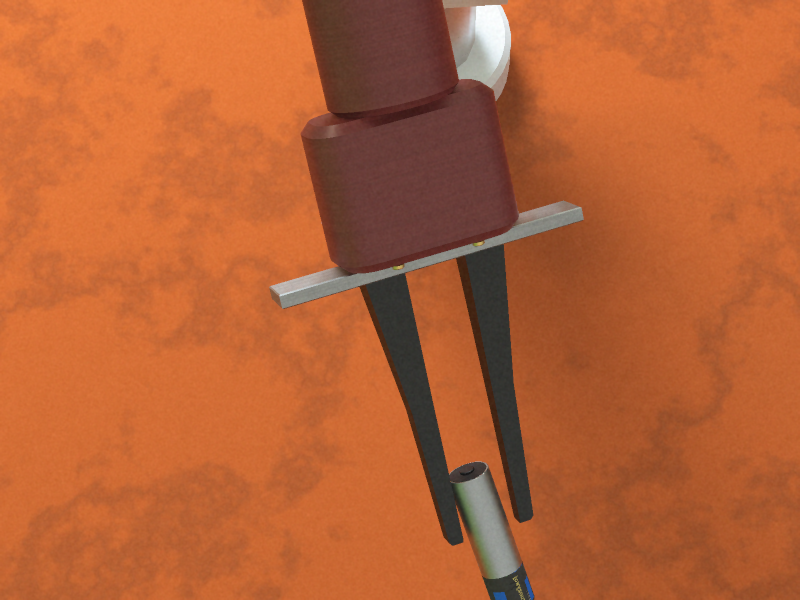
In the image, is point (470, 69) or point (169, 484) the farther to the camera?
point (470, 69)

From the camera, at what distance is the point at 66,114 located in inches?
42.82

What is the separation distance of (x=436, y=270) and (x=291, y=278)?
0.298 feet

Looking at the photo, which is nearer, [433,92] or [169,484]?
[433,92]

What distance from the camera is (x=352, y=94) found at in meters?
0.628

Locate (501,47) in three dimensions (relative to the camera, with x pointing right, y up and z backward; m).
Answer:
(0.065, 0.162, -1.063)

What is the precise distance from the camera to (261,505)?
0.979m

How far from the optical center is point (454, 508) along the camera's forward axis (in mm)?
690

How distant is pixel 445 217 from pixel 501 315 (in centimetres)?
5.5

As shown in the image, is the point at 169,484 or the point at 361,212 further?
the point at 169,484

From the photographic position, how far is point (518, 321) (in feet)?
3.360

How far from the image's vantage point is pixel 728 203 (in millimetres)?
1055

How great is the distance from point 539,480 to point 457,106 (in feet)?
1.294

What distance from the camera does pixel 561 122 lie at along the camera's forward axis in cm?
108.0

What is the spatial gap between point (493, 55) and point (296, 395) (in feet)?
0.828

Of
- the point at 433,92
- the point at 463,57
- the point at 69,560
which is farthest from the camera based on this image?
the point at 463,57

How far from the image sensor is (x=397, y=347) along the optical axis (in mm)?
666

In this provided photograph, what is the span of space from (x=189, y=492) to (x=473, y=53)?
331mm

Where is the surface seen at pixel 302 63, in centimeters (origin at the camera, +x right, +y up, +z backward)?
(-6.5, 15.7, -110.1)

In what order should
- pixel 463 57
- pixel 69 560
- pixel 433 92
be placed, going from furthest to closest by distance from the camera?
pixel 463 57 → pixel 69 560 → pixel 433 92

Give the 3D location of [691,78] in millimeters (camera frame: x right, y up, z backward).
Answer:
(192, 146, -1092)

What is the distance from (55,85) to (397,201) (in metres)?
0.521

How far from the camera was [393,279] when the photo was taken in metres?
0.659
